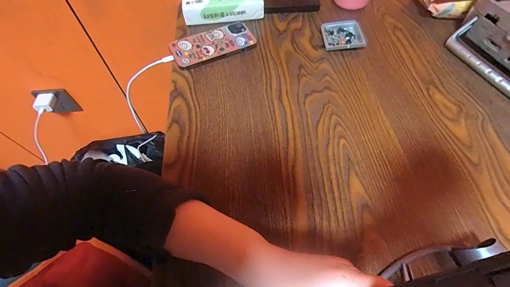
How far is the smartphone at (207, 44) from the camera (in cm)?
42.9
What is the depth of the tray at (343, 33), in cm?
43.7
